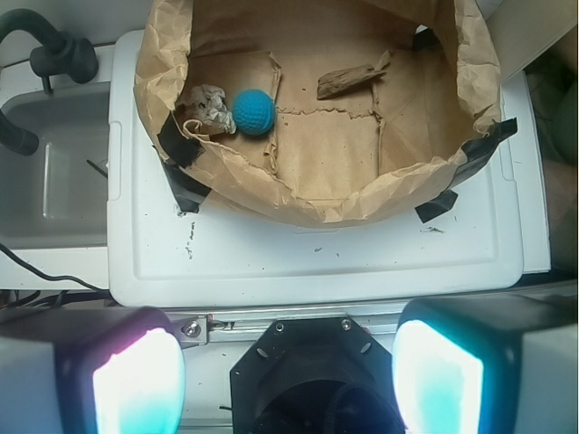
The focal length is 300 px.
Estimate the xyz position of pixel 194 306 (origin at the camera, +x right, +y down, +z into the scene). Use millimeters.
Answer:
(-79, 83, 290)

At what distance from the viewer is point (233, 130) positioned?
295 millimetres

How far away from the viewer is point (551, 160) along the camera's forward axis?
11.60 inches

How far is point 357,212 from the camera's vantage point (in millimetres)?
185

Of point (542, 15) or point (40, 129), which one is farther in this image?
point (40, 129)

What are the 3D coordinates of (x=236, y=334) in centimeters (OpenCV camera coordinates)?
(-3.7, 10.9, 28.6)

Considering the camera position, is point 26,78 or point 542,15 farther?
point 26,78

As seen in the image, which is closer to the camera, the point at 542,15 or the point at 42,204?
the point at 542,15

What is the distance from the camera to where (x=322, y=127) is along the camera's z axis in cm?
30.5

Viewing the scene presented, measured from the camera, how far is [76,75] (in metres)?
0.300

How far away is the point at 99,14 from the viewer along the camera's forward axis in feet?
0.917

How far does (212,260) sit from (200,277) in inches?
0.78

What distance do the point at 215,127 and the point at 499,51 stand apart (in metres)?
0.313

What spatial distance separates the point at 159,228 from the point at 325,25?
0.270 m

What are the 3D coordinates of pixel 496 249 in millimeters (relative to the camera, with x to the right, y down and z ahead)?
(222, 28, 287)

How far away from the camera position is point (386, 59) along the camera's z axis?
297mm

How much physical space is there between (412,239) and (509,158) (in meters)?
0.138

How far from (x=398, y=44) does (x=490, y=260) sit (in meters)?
0.243

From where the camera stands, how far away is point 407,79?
0.994ft

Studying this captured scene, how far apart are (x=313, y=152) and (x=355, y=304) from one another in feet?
0.512

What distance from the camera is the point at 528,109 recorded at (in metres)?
0.299
